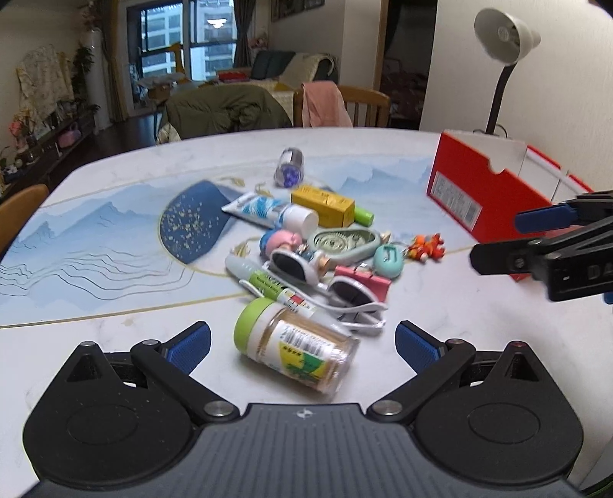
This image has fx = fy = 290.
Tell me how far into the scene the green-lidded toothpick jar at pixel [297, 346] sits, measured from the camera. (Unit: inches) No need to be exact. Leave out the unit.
7
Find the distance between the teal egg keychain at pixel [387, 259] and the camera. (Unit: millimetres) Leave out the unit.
280
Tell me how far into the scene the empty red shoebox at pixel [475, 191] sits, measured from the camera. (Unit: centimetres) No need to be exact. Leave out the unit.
33
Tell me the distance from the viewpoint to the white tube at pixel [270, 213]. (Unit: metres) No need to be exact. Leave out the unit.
0.32
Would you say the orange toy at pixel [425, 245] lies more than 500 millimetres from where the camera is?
No
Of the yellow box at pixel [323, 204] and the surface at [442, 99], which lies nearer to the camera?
yellow box at pixel [323, 204]
